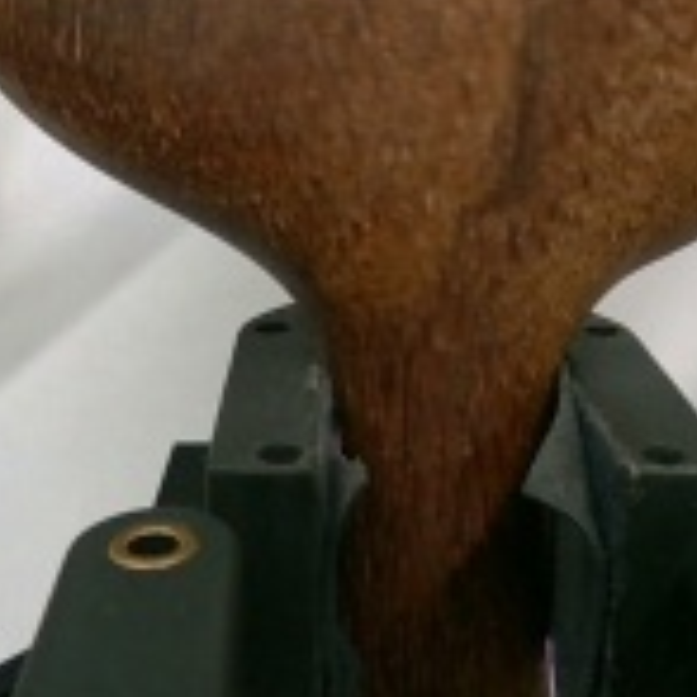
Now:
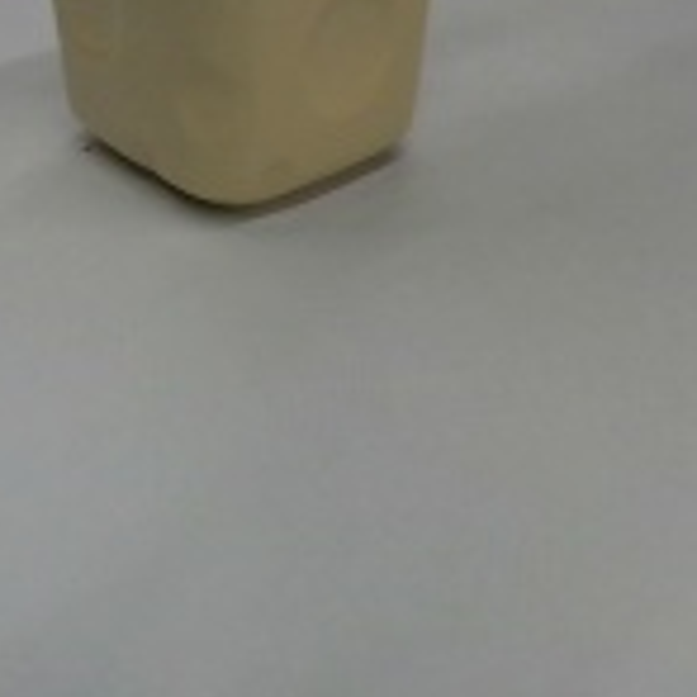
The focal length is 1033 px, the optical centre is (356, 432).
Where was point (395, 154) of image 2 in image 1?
out of view
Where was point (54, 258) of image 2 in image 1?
out of view
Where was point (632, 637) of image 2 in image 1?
out of view
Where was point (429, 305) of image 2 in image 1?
out of view
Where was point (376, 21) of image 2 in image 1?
out of view
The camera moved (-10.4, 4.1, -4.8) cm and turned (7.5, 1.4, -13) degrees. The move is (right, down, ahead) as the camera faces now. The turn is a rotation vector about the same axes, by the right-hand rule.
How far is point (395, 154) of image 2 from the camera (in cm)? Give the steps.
Same point in image 1: out of view, so can't triangulate
Depth ≈ 31.5 cm
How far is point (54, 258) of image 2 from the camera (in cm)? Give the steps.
Same point in image 1: out of view, so can't triangulate
Depth ≈ 26.1 cm
